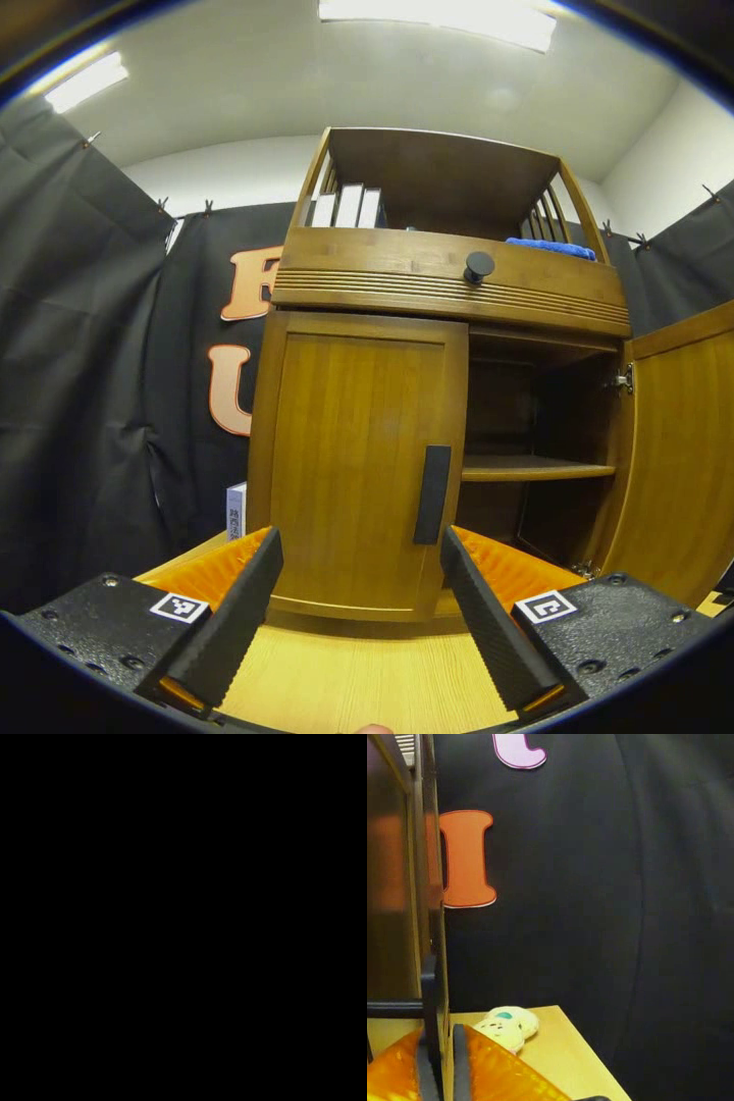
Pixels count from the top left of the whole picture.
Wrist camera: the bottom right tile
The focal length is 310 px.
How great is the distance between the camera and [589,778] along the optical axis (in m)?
0.957

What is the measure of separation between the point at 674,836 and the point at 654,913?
0.287 metres

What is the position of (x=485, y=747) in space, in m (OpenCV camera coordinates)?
(-0.162, -0.631, 0.836)

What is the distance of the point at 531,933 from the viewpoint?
3.116ft

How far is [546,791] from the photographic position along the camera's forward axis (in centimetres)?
91.5

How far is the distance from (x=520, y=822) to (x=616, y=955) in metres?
0.589

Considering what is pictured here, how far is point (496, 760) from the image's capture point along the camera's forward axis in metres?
0.852

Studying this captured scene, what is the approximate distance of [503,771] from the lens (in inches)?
34.04

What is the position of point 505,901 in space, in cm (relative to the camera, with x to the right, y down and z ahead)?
(-13.6, -5.7, 91.4)

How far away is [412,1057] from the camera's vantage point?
9.3 cm

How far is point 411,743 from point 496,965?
770mm

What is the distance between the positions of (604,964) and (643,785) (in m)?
0.706

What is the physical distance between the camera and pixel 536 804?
909mm

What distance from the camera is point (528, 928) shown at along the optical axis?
94.5 cm
